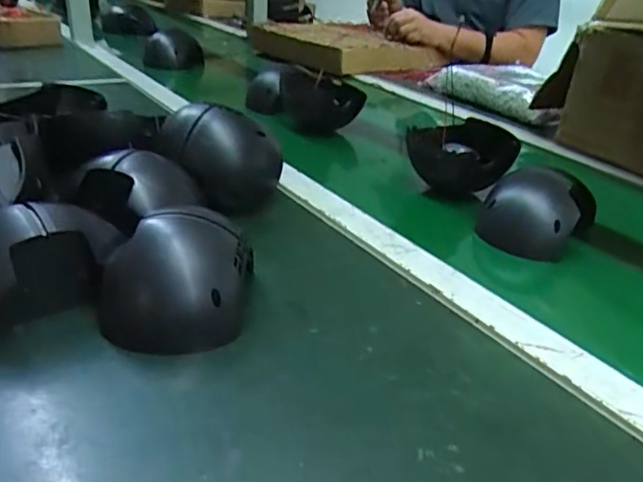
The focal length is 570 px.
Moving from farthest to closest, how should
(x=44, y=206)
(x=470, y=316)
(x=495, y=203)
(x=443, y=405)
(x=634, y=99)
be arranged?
(x=634, y=99), (x=495, y=203), (x=470, y=316), (x=44, y=206), (x=443, y=405)

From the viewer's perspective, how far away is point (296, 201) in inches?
23.31

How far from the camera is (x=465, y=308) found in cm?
44.3

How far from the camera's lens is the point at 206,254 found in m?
0.393

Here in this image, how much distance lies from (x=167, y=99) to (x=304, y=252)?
0.497 metres

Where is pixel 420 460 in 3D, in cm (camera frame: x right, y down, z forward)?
(5.4, 11.8, 30.6)

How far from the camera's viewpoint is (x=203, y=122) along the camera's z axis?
534mm

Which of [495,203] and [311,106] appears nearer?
[495,203]

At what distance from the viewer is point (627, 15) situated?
29.46 inches

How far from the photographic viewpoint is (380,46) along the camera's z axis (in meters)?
1.262

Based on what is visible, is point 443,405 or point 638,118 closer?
point 443,405

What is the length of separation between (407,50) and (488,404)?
1071mm

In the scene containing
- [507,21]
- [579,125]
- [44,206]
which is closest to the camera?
[44,206]

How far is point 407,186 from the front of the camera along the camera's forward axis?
943 millimetres

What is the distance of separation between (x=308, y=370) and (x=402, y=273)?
152 mm

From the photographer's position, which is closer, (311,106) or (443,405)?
(443,405)

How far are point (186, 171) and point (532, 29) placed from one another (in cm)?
118.5

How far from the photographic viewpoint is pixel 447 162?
62.0cm

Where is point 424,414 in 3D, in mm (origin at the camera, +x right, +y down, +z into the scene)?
(62, 104, 338)

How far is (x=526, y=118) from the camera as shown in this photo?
95.1 centimetres

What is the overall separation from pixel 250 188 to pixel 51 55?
737mm

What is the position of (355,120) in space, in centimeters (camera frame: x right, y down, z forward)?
(5.1, -17.8, 84.0)

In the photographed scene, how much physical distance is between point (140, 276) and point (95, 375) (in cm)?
6.9
